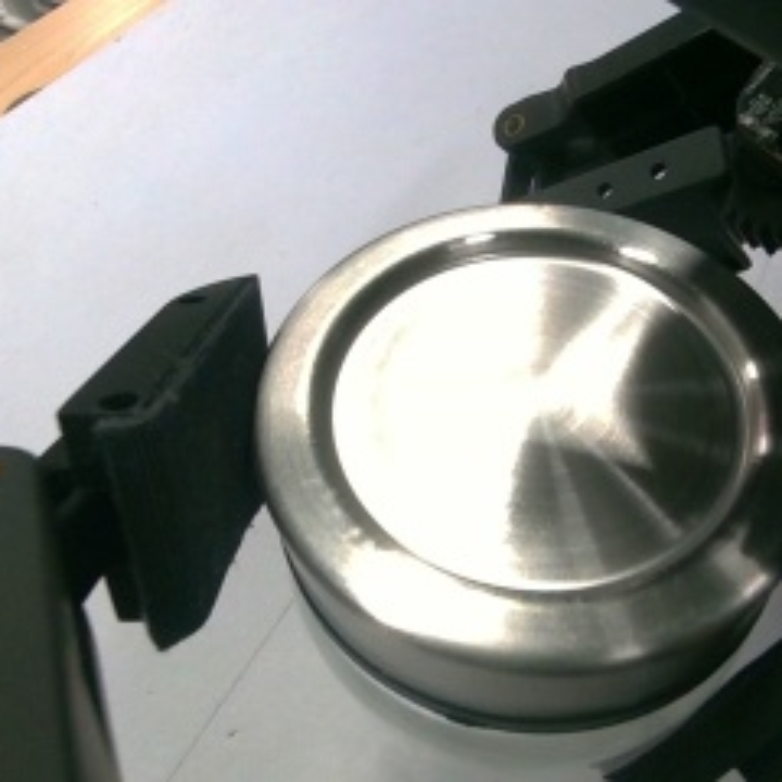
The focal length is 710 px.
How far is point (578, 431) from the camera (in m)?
0.088
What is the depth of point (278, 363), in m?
0.092
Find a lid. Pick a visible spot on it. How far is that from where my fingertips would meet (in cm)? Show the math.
Where the fingertips would meet: pixel (517, 360), depth ≈ 10.8 cm
Lid: pixel (535, 415), depth ≈ 8.9 cm
Ahead = object depth - fingertip depth = 8.9 - 10.8 = -1.9 cm
Right of the fingertips ≈ 0.2 cm
Down from the fingertips ≈ 0.8 cm
Total distance = sqrt(ahead^2 + right^2 + down^2) = sqrt((-1.9)^2 + 0.2^2 + 0.8^2) = 2.1 cm
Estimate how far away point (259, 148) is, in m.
0.354
